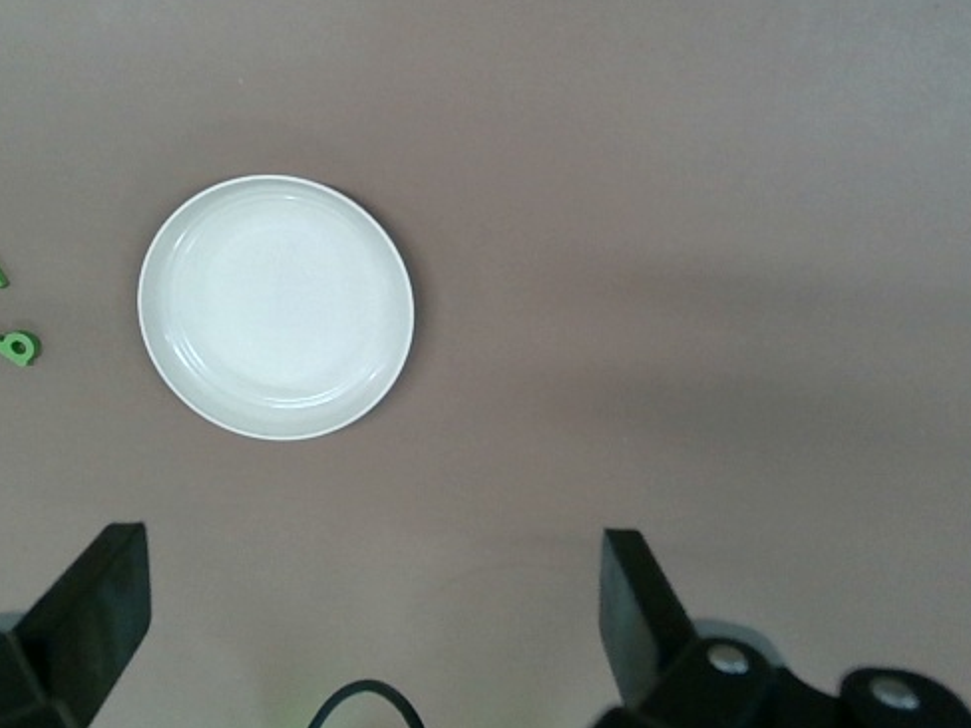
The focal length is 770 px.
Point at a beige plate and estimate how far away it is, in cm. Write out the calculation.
Position in the image: (275, 309)
Endpoints: (138, 308), (414, 308)
Size in pixels = 414 - 138 = 276 px
True size ≈ 19.9 cm
Depth = focal length · true size / size in pixels = 770 · 19.9 / 276 = 55.5 cm
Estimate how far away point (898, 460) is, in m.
0.601
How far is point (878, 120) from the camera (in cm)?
54.0
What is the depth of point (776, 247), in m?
0.563
